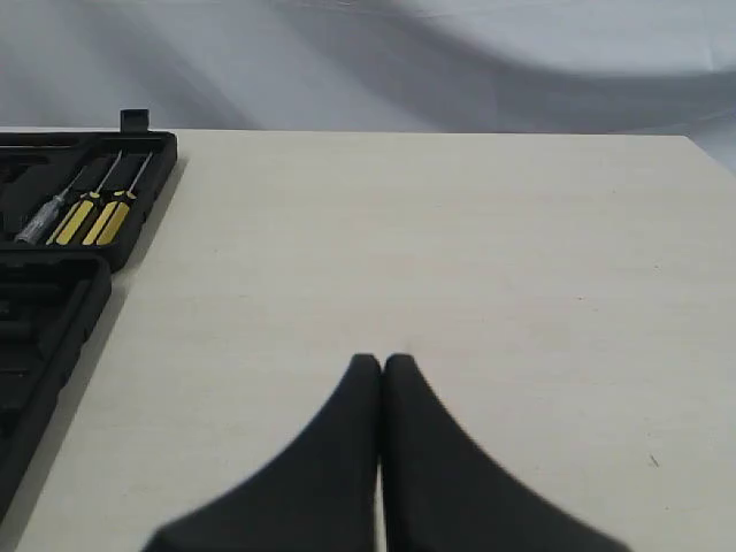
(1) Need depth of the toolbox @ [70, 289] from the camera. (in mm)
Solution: 374 mm.
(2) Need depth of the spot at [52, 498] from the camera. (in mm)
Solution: 275 mm.
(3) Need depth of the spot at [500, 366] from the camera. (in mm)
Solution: 352 mm.
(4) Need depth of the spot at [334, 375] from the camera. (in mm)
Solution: 342 mm.
